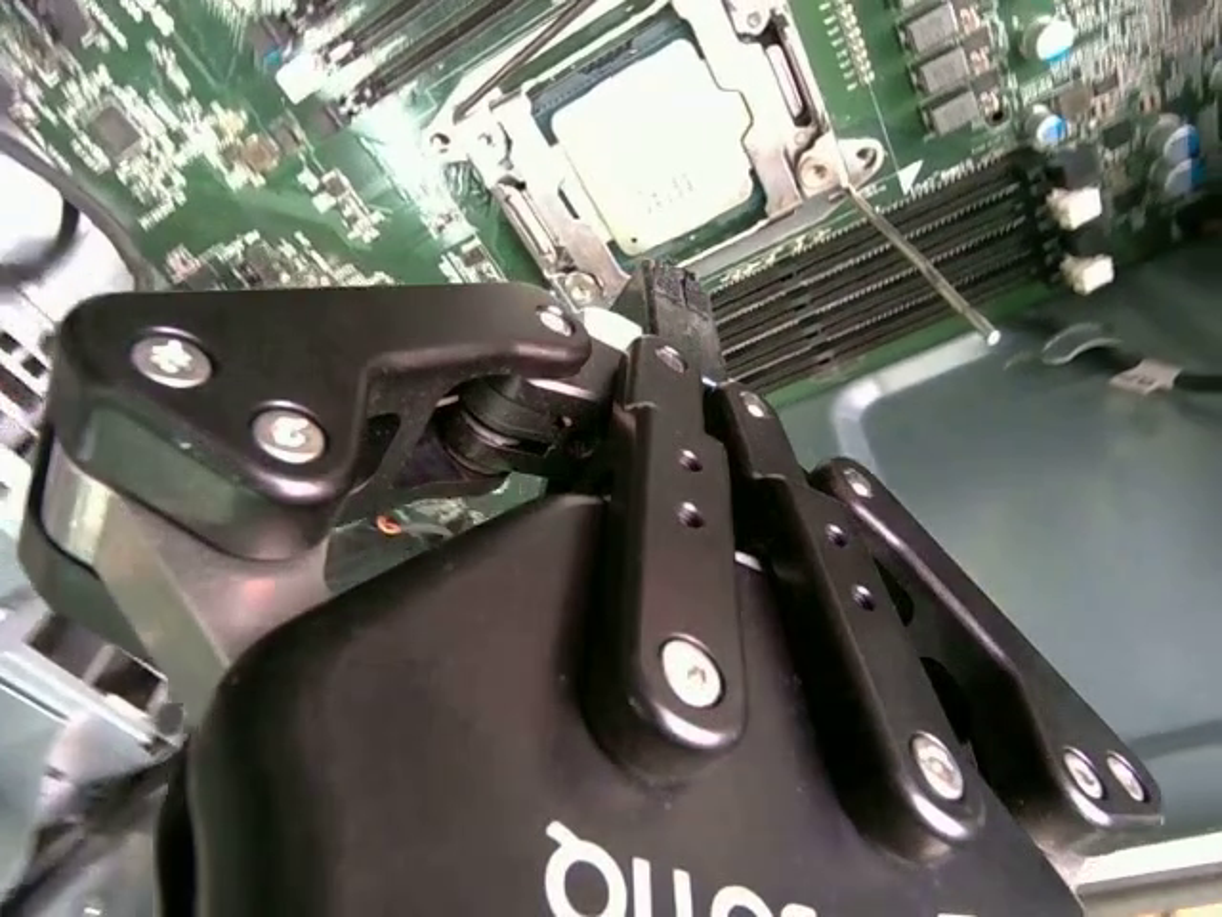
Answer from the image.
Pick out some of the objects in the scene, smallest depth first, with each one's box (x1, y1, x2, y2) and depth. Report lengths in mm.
1. black memory slot: [340, 0, 521, 115]; 180 mm
2. green motherboard: [0, 0, 1222, 392]; 188 mm
3. black cable: [1020, 315, 1222, 394]; 193 mm
4. black memory slot: [714, 159, 1027, 309]; 193 mm
5. black cable: [0, 126, 158, 290]; 198 mm
6. black memory slot: [718, 203, 1025, 350]; 210 mm
7. black memory slot: [727, 239, 1039, 374]; 222 mm
8. black memory slot: [731, 264, 1039, 392]; 229 mm
9. black cable: [0, 751, 181, 917]; 243 mm

